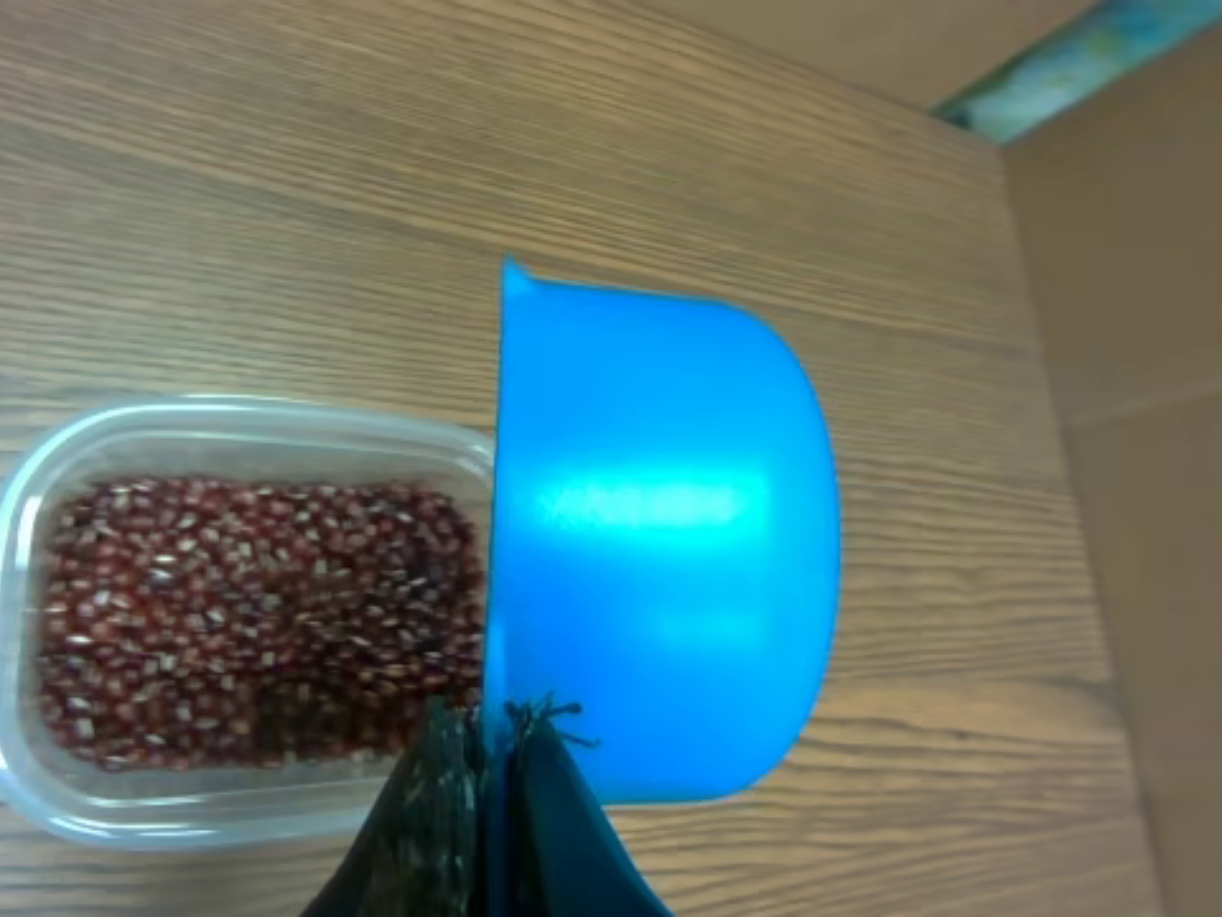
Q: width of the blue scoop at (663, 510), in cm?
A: 4.3
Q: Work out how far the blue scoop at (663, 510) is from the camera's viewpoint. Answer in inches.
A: 3.8
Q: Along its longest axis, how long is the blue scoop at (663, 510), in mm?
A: 66
